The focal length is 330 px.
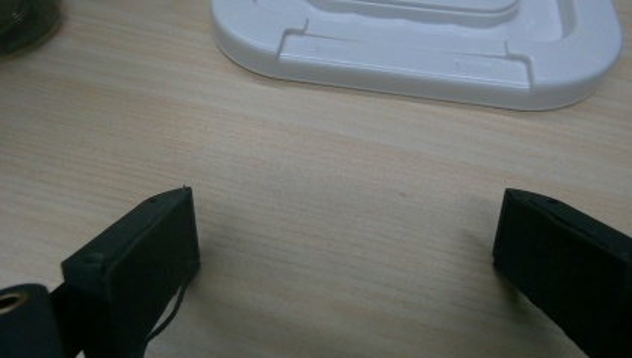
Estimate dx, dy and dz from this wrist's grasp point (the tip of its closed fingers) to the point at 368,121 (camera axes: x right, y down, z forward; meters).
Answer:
(0.011, -0.028, 0.010)

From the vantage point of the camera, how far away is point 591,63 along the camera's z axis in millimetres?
120

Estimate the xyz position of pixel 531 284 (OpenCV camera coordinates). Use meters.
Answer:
(0.049, 0.024, 0.072)

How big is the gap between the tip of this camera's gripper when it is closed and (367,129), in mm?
29

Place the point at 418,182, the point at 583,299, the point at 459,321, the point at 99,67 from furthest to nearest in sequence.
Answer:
the point at 99,67 → the point at 418,182 → the point at 459,321 → the point at 583,299

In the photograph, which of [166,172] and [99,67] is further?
[99,67]

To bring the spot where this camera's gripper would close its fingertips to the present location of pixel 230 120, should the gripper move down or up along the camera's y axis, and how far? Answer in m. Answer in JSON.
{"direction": "up", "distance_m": 0.029}

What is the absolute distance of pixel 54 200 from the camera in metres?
0.11

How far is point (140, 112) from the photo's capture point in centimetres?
12.6

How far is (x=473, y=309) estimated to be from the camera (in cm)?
9.2

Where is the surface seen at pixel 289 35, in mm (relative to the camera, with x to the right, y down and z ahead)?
(-10, -58, 131)

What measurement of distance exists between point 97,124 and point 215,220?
0.211 ft

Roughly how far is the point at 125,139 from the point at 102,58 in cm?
4.8

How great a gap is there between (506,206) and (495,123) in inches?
2.22

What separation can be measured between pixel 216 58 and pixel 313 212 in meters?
0.08

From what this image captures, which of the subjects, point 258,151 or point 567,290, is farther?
point 258,151

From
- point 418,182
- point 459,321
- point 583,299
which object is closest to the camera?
point 583,299

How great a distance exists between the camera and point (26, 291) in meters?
0.05

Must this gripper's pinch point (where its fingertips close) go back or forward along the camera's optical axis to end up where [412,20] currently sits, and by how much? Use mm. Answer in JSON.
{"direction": "forward", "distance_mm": 28}

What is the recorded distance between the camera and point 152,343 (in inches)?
3.46

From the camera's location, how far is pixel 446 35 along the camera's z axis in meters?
0.14

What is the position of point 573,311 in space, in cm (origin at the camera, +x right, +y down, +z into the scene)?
(5.0, 2.6, 6.3)

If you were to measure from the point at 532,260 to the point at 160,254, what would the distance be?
80 mm

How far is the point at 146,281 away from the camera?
6.3 centimetres

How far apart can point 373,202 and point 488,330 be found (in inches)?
1.90

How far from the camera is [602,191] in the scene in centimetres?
10.9

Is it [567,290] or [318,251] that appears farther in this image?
[318,251]
